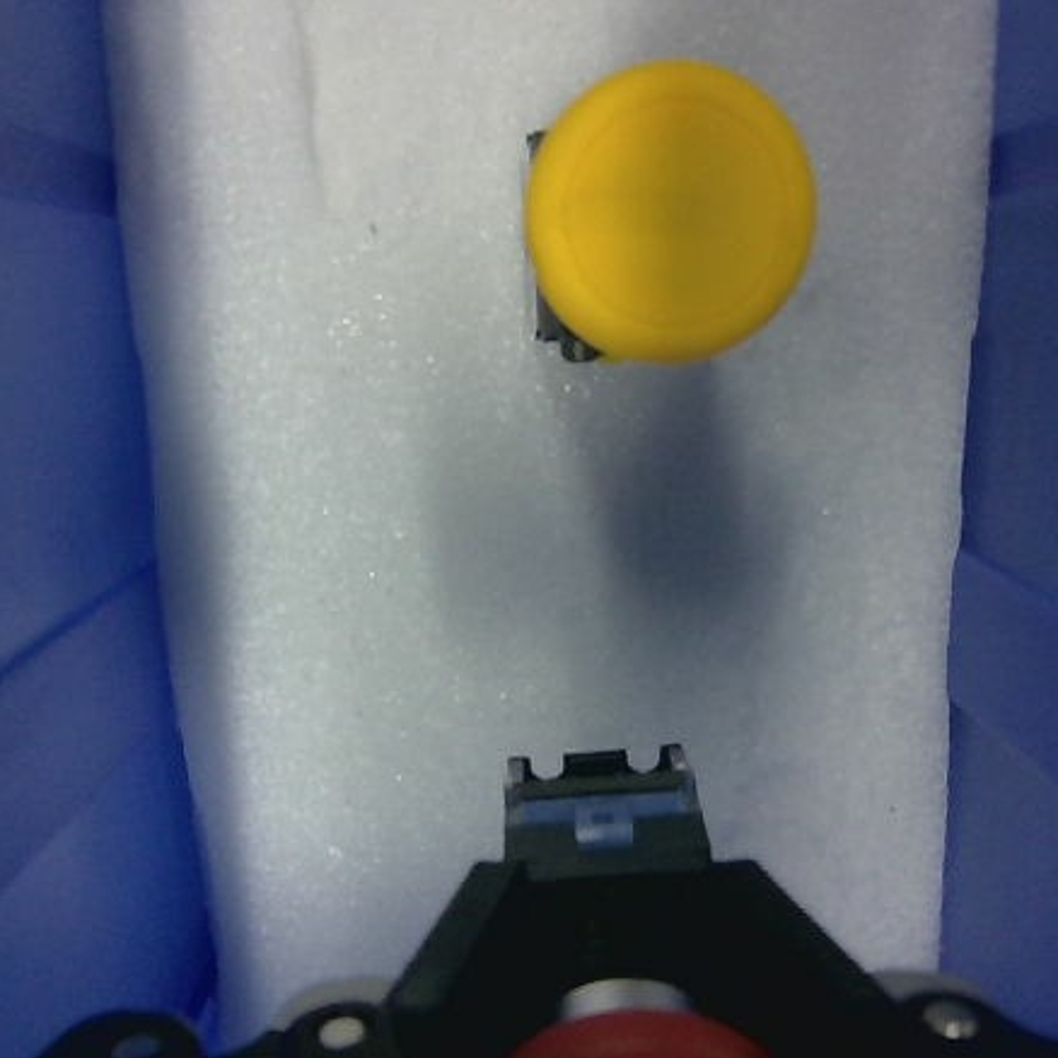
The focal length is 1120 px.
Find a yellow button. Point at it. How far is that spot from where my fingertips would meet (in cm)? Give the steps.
Where the fingertips would meet: pixel (610, 920), depth ~ 16.0 cm
Yellow button: pixel (670, 187), depth ~ 14.3 cm
Ahead = object depth - fingertip depth = 14.3 - 16.0 = -1.7 cm
Right of the fingertips ~ 0.6 cm
Down from the fingertips ~ -10.0 cm
Straight-line distance = sqrt(ahead**2 + right**2 + down**2) = sqrt((-1.7)**2 + 0.6**2 + (-10.0)**2) = 10.2 cm
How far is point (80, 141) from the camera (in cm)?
20.7
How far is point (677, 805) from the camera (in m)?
0.162
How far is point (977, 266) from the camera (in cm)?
22.2
